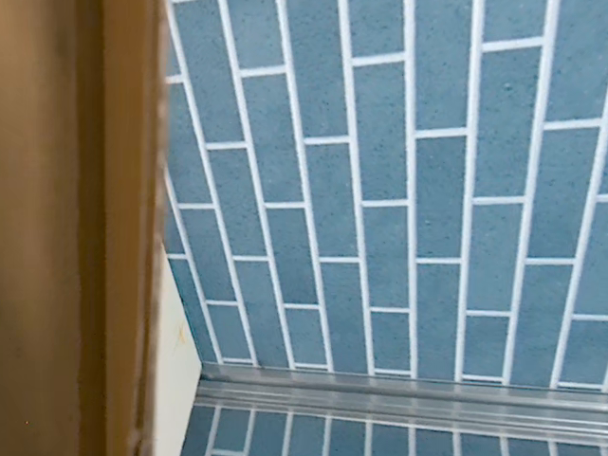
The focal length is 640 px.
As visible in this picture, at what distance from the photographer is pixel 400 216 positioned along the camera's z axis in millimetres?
581

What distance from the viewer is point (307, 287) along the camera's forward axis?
649mm

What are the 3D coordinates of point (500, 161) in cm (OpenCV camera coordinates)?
(13.7, -4.7, 53.9)

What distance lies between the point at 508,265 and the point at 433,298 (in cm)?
6.9

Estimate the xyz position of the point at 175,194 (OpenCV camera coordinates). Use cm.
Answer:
(-12.0, -2.9, 58.9)

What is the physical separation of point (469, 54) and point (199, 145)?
8.31 inches

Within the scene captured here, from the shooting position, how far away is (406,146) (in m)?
0.535

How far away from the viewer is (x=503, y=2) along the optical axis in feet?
1.515

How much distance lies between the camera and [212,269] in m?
0.647

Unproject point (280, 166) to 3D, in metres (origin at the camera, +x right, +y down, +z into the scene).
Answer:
(-0.024, -0.048, 0.557)

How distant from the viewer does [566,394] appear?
2.332 feet

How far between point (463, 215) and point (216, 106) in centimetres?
21.5

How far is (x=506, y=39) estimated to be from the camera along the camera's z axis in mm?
477

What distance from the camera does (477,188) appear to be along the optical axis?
55.6 cm

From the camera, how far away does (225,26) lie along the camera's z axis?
48.0 centimetres

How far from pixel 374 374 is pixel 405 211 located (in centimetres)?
21.8
